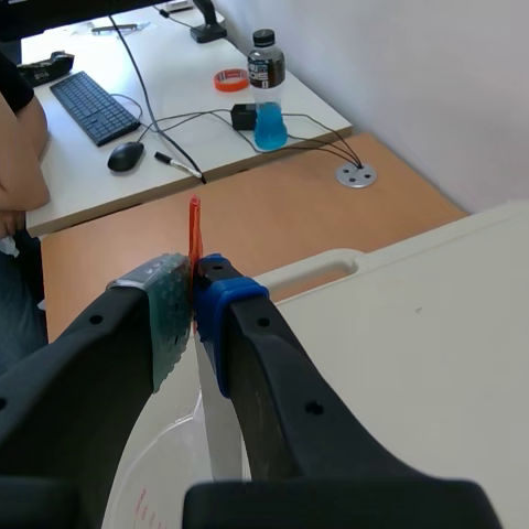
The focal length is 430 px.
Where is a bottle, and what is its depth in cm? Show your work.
Location: (266, 60)
Opposite edges: (265, 29), (269, 150)
Span in the image = √((269 - 265)² + (150 - 29)²) = 121 px
True span ≈ 22.9 cm
Depth = focal length × true span / span in the image = 430 × 22.9 / 121 = 81.4 cm
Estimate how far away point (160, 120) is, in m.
1.036
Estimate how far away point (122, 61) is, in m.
1.307
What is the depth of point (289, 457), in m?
0.059
